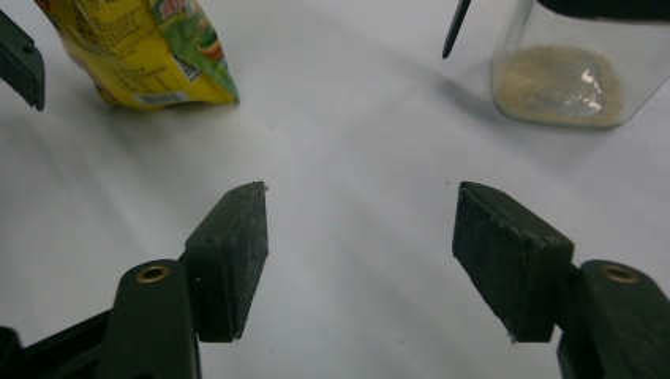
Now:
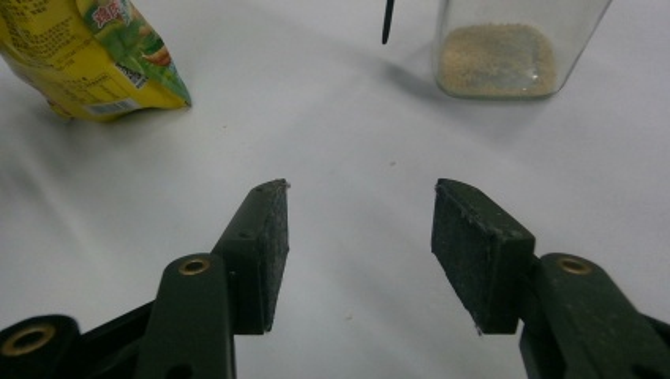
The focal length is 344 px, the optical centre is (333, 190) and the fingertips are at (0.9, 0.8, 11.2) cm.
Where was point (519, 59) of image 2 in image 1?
[583, 86]
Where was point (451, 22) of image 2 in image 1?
[516, 43]
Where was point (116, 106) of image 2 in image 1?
[166, 98]
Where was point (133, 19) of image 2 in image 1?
[195, 12]
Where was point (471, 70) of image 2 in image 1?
[532, 93]
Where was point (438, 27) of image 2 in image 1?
[501, 46]
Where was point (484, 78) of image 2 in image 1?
[545, 102]
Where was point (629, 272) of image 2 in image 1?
out of view
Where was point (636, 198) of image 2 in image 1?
out of view
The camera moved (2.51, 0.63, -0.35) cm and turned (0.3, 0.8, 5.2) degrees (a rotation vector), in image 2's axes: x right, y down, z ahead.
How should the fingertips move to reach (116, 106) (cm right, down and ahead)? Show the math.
Same point in image 1: (166, 98)
Lens distortion: small
With the camera's turn undone = (166, 98) rotated by (-0.3, -0.8, -5.2) degrees = (153, 115)
Shift in x = 153 − 116 = 37 px
Pixels from centre = 153 − 333 = -180 px
Depth = (focal length × move right − pixels from centre × move ahead) ÷ shift = (344 × 2.51 − (-180) × (-0.35)) ÷ 37 = (863.44 − 63) ÷ 37 = 800.44 ÷ 37 = 21.6 cm
Right of the camera ≈ -13.8 cm
Down from the camera ≈ -5.3 cm
From the fingertips = (right, down, depth) − fingertips = (-13.8, -5.3, 21.6) − (0.9, 0.8, 11.2) = (-14.7, -6.1, 10.4) cm
Is that point where the fingertips would close? no
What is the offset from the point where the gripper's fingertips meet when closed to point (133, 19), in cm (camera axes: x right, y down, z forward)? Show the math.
Same point in image 1: (195, 12)
Lens distortion: small
With the camera's turn undone = (195, 12) rotated by (-0.3, -0.8, -5.2) degrees = (174, 27)
Shift in x = 174 − 133 = 41 px
Pixels from centre = 174 − 333 = -159 px
Depth = (focal length × move right − pixels from centre × move ahead) ÷ shift = (344 × 2.51 − (-159) × (-0.35)) ÷ 41 = (863.44 − 55.65) ÷ 41 = 807.79 ÷ 41 = 19.7 cm
Right of the camera ≈ -11.6 cm
Down from the camera ≈ -9.9 cm
From the fingertips = (right, down, depth) − fingertips = (-11.6, -9.9, 19.7) − (0.9, 0.8, 11.2) = (-12.5, -10.7, 8.5) cm
Is that point where the fingertips would close? no
